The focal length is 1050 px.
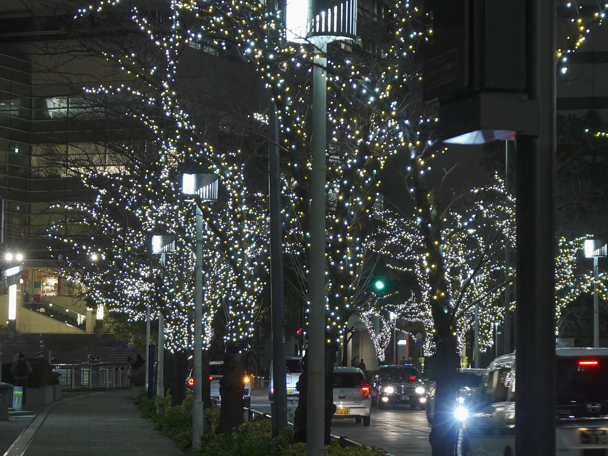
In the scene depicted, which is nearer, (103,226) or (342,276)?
(342,276)

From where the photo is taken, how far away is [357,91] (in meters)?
14.7

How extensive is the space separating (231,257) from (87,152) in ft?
71.5

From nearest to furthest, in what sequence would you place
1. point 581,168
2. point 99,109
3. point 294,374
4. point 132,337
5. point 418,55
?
point 418,55 < point 99,109 < point 294,374 < point 581,168 < point 132,337

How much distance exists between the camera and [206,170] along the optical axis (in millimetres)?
22120

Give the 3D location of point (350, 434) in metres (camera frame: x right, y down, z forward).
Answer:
(1.19, 5.29, 26.94)

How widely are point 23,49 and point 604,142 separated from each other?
44.0m

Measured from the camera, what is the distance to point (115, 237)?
3702 cm

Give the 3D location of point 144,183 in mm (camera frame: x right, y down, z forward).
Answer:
(-4234, -1180, 28109)

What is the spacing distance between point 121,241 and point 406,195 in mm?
13277

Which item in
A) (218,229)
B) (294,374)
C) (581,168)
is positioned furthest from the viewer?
(581,168)

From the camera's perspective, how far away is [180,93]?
21238 millimetres

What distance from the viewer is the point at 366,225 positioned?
16.3 metres

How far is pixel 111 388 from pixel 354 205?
45204 millimetres

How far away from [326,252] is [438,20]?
11125mm

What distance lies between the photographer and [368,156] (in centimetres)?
1411

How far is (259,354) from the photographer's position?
209 ft

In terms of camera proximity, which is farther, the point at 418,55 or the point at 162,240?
the point at 162,240

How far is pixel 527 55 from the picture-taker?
413 centimetres

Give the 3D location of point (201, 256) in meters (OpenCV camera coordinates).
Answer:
(-2.13, 0.59, 21.85)

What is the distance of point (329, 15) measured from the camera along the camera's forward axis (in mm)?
10920

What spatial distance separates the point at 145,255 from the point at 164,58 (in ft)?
55.3

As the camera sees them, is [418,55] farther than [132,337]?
No
